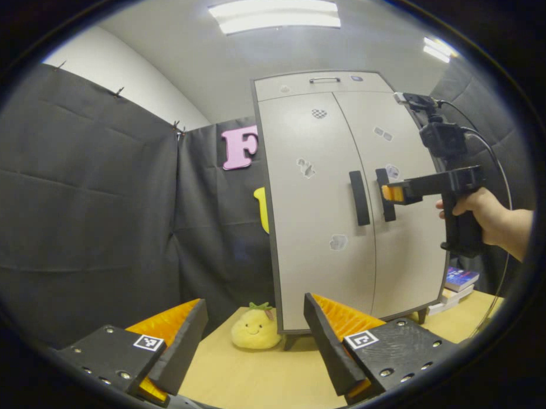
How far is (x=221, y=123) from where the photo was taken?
119.1 centimetres

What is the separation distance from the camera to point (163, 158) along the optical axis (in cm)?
102.3

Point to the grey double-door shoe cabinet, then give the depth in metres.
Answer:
[325, 227], 0.468 metres

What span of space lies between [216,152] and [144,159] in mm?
465

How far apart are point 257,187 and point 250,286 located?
0.665 m

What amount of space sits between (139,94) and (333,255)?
1926mm

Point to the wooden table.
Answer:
(254, 378)

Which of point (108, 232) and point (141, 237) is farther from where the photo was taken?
point (141, 237)

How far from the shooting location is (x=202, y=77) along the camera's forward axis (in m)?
1.653

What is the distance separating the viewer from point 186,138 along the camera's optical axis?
117.6cm

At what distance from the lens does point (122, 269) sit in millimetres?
593

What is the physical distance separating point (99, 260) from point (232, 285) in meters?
0.756

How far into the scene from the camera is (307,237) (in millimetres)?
473

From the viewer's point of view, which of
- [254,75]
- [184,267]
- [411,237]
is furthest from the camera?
[254,75]

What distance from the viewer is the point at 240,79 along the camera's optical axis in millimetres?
1826

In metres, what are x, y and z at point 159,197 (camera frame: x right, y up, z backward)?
(-0.652, 0.047, -0.939)

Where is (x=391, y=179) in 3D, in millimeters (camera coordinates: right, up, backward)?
(335, 81, -449)

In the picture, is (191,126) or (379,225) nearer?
(379,225)

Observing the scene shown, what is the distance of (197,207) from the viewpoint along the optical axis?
3.479 ft

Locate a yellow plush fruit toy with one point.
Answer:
(254, 329)
